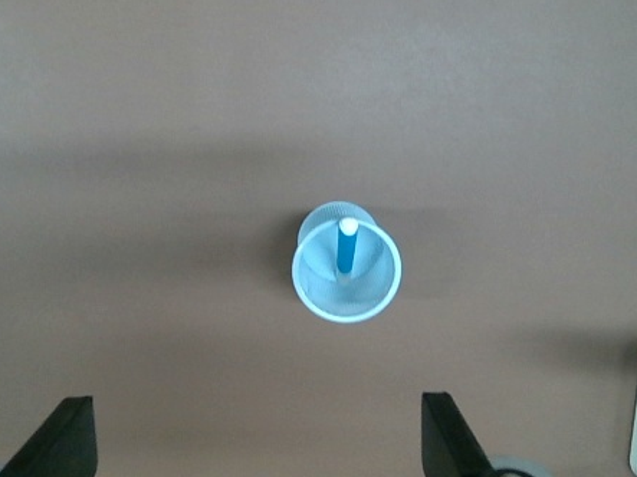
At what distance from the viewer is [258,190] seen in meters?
0.55

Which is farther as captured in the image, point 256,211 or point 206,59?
point 256,211

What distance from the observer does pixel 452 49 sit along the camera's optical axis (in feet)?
1.69

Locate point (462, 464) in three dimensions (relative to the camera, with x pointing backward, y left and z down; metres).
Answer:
(-0.119, -0.030, 0.047)

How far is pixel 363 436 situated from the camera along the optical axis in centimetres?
60.8

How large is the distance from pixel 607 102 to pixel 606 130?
26 millimetres

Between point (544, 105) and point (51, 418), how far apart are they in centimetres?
51.2

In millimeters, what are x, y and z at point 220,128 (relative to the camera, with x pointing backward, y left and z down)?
(-534, 96, -108)

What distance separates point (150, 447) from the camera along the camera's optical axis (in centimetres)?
61.3

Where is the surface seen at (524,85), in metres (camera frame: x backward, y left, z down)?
(-0.524, -0.194, -0.145)

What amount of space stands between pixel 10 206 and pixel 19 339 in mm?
145

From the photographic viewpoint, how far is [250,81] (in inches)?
20.62

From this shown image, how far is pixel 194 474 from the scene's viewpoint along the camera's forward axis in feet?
2.04

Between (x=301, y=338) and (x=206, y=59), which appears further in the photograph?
(x=301, y=338)

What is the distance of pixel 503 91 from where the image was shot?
20.68 inches

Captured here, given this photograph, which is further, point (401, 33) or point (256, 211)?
point (256, 211)

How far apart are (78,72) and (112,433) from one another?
38.4 cm

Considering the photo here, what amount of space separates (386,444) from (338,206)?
26.6 cm

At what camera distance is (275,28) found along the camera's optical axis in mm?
512

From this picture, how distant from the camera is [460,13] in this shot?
0.51 m

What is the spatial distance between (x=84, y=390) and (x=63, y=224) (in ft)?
0.60
